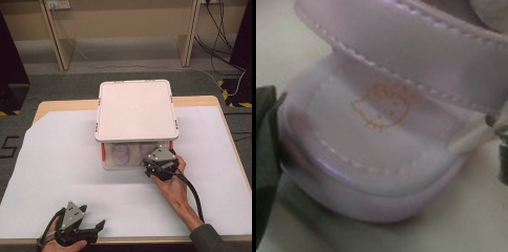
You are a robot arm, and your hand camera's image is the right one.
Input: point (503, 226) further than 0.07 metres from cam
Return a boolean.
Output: True
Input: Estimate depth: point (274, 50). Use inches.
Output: 5.5 inches
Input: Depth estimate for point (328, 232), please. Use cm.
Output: 11.1 centimetres
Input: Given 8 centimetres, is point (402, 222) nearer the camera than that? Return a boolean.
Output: False
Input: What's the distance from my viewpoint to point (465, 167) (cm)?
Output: 13.8 centimetres
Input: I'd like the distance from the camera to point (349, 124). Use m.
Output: 0.112 metres
